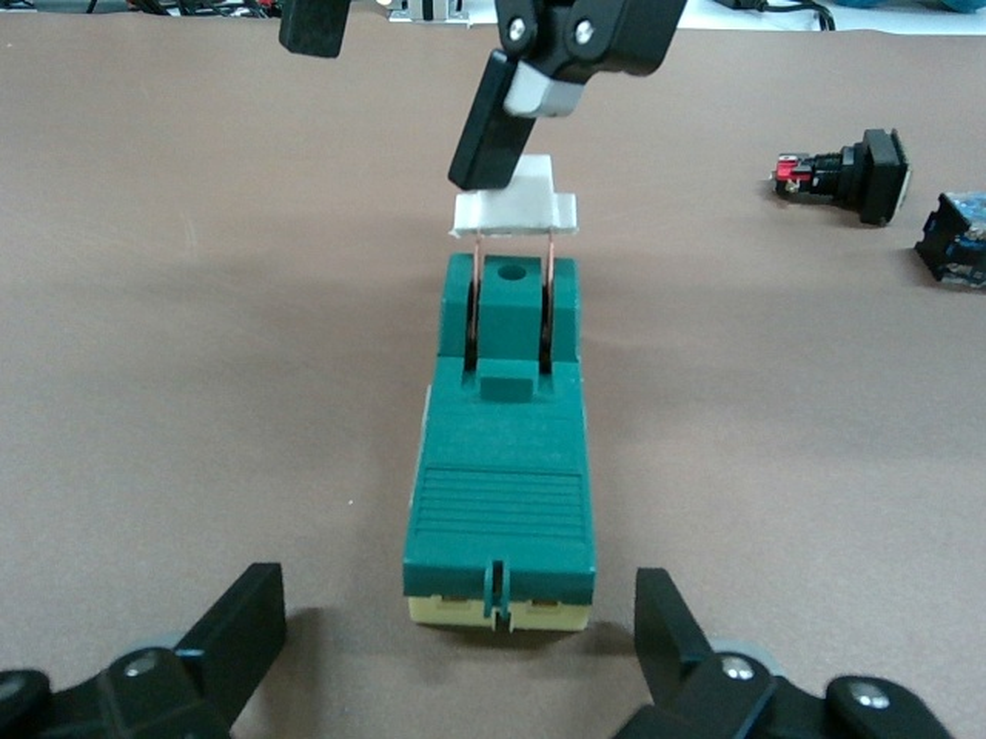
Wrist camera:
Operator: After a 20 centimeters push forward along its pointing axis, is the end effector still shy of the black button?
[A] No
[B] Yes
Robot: [A]
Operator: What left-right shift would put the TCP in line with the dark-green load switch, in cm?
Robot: right: 1.2 centimeters
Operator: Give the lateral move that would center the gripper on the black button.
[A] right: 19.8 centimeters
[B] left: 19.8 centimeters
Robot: [A]
